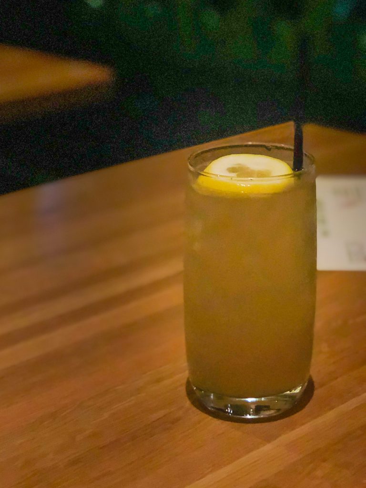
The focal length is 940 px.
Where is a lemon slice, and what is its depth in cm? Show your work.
Position in the image: (245, 176)
Opposite edges: (197, 178), (291, 173)
Apparent size = sqrt((291 - 197)^2 + (178 - 173)^2) = 94 px
True size ≈ 5.0 cm
Distance = focal length * true size / apparent size = 940 * 5.0 / 94 = 50.0 cm
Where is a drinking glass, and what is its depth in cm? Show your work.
Position in the image: (250, 285)
Opposite edges: (248, 418), (254, 144)
Apparent size = sqrt((254 - 248)^2 + (418 - 144)^2) = 274 px
True size ≈ 14.8 cm
Distance = focal length * true size / apparent size = 940 * 14.8 / 274 = 50.8 cm
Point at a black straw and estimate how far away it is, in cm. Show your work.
Position in the image: (300, 103)
Opposite edges: (297, 170), (301, 30)
Apparent size = sqrt((301 - 297)^2 + (170 - 30)^2) = 140 px
True size ≈ 7.3 cm
Distance = focal length * true size / apparent size = 940 * 7.3 / 140 = 49.0 cm
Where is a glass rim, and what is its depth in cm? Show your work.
Position in the image: (250, 178)
Opposite edges: (188, 161), (313, 161)
Apparent size = 313 - 188 = 125 px
True size ≈ 6.9 cm
Distance = focal length * true size / apparent size = 940 * 6.9 / 125 = 51.9 cm
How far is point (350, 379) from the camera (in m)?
0.547
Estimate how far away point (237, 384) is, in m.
0.519
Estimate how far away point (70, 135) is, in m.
0.495
